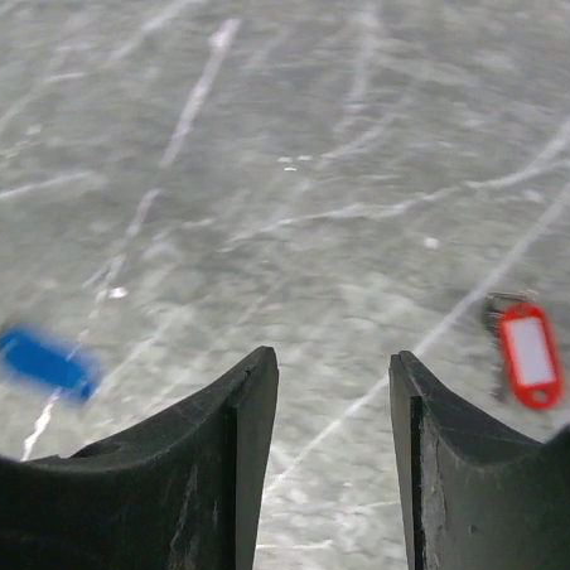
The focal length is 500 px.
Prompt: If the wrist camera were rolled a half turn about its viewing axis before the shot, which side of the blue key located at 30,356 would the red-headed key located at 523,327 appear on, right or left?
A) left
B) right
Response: A

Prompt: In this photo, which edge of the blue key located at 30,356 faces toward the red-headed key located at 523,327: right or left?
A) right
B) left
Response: A

